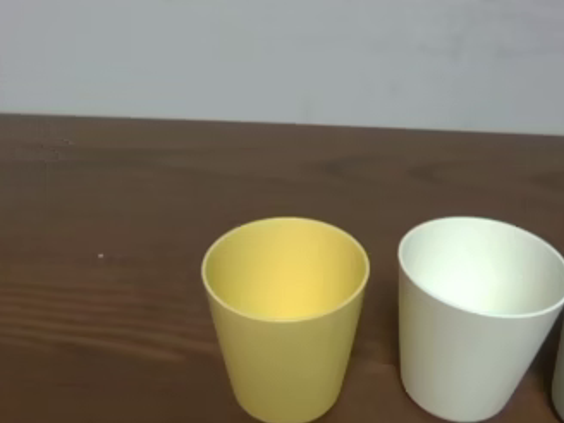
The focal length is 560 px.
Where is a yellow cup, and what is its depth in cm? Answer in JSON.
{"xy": [286, 263], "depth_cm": 29.3}
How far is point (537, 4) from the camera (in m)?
0.498
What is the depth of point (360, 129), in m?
0.581
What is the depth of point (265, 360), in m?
0.242
